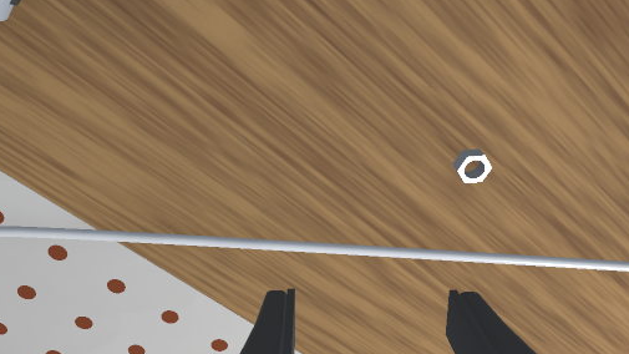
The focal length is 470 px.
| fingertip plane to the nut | 11 centimeters |
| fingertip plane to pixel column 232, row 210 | 11 centimeters |
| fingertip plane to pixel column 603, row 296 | 13 centimeters |
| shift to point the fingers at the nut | right: 6 centimeters, up: 1 centimeter |
